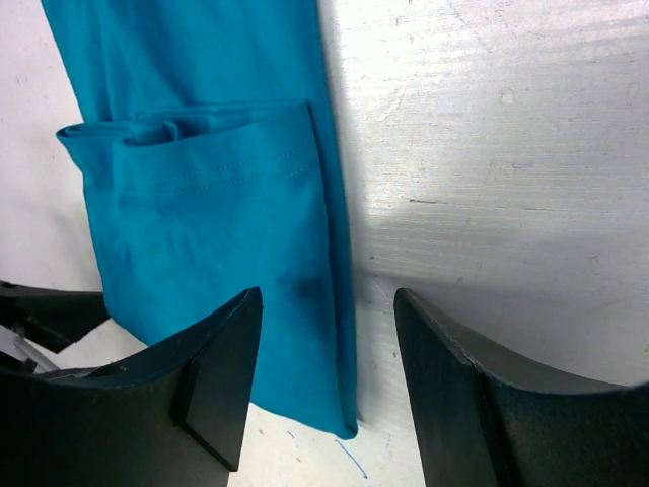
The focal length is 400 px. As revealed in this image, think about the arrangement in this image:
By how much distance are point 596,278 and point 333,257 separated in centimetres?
8.7

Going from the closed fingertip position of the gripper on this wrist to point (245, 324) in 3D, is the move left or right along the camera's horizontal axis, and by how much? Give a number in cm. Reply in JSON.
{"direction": "left", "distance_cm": 2.5}

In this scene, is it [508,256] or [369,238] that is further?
[369,238]

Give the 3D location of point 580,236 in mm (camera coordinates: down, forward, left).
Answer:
(-4, 109, -68)

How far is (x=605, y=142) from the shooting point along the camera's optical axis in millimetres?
98

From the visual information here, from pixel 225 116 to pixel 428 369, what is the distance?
0.120 m

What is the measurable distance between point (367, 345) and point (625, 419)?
0.445ft

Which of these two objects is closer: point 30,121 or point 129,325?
point 129,325

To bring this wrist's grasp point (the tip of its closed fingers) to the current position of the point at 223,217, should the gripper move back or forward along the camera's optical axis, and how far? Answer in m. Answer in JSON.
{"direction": "forward", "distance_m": 0.028}

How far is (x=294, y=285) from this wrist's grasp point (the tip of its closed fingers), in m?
0.021

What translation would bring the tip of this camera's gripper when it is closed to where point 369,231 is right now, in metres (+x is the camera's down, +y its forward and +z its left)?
(-0.025, 0.002, -0.015)

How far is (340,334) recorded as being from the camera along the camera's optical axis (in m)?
0.167

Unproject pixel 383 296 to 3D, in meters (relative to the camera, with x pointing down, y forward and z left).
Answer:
(0.018, 0.157, -0.020)

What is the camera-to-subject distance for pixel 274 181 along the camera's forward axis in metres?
0.153

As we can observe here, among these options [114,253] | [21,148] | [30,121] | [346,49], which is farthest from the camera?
[21,148]

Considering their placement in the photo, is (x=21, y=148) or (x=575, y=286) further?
(x=21, y=148)

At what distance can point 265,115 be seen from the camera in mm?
147

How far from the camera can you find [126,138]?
7.77 inches

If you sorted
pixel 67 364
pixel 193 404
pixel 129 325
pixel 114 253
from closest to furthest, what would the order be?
pixel 193 404 < pixel 114 253 < pixel 129 325 < pixel 67 364

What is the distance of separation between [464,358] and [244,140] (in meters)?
0.114

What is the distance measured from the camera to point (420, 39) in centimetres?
11.7

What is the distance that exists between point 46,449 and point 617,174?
0.124 metres

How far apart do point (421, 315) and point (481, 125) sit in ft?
0.188

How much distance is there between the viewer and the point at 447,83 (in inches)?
4.59

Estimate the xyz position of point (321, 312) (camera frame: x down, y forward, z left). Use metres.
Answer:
(0.026, 0.163, 0.004)

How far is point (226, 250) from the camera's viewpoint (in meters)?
0.184

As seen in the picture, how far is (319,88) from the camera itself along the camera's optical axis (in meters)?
0.138
